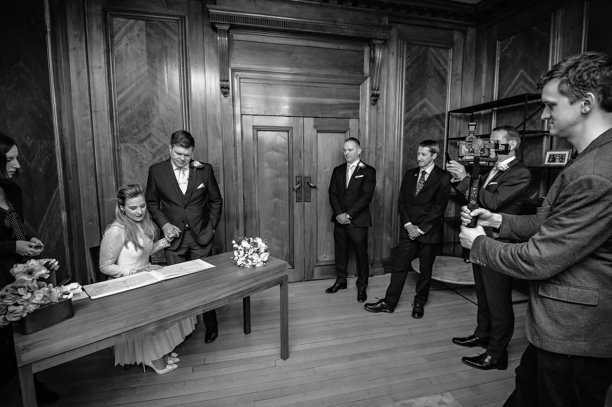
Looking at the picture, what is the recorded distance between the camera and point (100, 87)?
348 cm

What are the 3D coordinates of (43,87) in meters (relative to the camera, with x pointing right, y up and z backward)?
(-2.43, 1.08, -3.00)

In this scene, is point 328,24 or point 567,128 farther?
point 328,24

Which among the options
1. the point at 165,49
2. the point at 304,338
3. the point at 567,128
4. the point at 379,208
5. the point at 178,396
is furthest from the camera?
the point at 379,208

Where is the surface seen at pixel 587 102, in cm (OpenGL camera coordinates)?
(102, 37, -119)

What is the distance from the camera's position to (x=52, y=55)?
313 cm

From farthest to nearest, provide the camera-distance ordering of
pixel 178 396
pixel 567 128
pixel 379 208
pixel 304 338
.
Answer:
pixel 379 208
pixel 304 338
pixel 178 396
pixel 567 128

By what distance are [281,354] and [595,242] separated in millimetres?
2166

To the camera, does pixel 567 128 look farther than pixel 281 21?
No

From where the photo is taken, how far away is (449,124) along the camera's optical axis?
15.4 feet

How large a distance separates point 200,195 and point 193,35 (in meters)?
1.98

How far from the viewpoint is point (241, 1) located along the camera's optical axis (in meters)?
3.72

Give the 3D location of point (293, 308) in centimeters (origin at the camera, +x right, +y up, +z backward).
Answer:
(-14, -113, -351)

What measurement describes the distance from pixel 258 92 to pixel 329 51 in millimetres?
1065

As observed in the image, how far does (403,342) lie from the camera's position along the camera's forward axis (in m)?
2.85

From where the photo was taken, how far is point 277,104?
404 centimetres

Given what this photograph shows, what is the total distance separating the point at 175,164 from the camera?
115 inches

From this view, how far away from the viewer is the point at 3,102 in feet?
7.99

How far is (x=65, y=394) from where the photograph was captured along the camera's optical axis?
85.9 inches

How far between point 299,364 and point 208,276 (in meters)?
1.01

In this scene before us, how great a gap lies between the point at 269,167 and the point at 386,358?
2538mm

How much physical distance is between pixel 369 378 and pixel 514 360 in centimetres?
122

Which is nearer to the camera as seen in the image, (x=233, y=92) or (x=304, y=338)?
(x=304, y=338)
